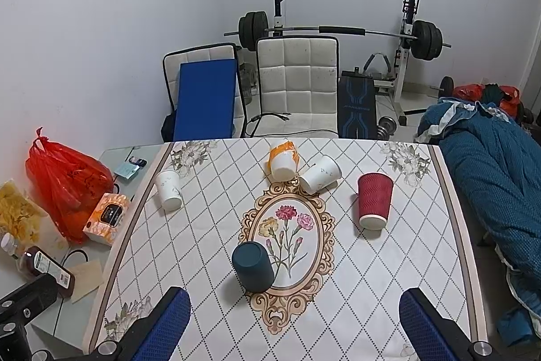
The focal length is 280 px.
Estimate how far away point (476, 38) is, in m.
1.682
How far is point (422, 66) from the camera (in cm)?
206.9
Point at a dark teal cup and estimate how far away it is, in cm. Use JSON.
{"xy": [252, 268], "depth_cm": 45.8}
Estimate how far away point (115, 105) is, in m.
0.883
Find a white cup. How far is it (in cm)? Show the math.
Pixel: (320, 174)
Edges: (303, 191), (336, 162)
Size in pixels = sqrt((336 - 303)^2 + (191 - 162)^2) = 44 px
Physical size ≈ 10.4 cm
Distance from the camera = focal length * physical size / size in pixels = 280 * 10.4 / 44 = 66.2 cm
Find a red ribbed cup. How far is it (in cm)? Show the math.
Pixel: (375, 201)
Edges: (371, 230), (376, 172)
Size in pixels = sqrt((376 - 371)^2 + (230 - 172)^2) = 58 px
Physical size ≈ 12.9 cm
Distance from the camera = focal length * physical size / size in pixels = 280 * 12.9 / 58 = 62.3 cm
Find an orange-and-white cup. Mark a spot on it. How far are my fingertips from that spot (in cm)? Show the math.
Where the fingertips would meet: at (295, 289), depth ≈ 12.9 cm
Orange-and-white cup: at (283, 161), depth ≈ 65.9 cm
Ahead = object depth - fingertip depth = 65.9 - 12.9 = 53.0 cm
Right of the fingertips ≈ -2.3 cm
Down from the fingertips ≈ -16.4 cm
Distance = sqrt(ahead^2 + right^2 + down^2) = sqrt(53.0^2 + (-2.3)^2 + (-16.4)^2) = 55.5 cm
